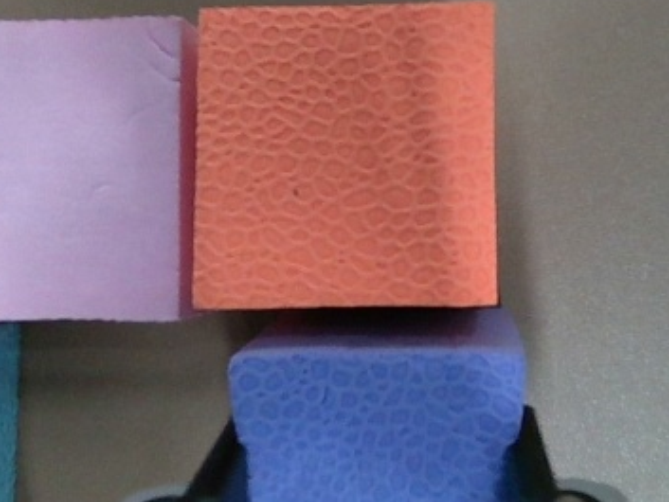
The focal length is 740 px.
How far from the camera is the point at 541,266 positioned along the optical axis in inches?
7.57

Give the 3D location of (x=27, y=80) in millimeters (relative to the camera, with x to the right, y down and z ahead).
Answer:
(-60, -34, 150)

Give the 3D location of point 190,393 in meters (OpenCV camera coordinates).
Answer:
(-0.038, 0.038, 0.208)

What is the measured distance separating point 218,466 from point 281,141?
60mm

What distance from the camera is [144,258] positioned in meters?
0.147

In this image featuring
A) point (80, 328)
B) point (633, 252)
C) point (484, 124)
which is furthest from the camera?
point (80, 328)

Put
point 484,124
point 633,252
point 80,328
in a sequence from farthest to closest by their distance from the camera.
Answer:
1. point 80,328
2. point 633,252
3. point 484,124

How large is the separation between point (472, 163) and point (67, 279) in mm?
81

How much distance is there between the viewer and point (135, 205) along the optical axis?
14.7 centimetres

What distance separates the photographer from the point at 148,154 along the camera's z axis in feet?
0.482

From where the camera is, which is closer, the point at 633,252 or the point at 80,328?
the point at 633,252

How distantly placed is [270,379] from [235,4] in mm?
115

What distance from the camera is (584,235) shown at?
190 millimetres

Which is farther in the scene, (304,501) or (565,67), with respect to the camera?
(565,67)

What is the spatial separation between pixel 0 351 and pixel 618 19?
0.186m

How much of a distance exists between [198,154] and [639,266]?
0.389 feet

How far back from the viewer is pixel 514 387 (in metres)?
0.133

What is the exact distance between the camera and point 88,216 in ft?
0.489

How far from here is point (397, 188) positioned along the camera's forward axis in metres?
0.134

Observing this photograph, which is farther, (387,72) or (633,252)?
(633,252)

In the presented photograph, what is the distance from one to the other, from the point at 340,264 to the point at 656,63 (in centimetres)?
11.3

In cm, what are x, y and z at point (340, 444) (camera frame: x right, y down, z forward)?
(0.1, 3.5, 13.8)

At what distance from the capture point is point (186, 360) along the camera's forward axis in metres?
0.208
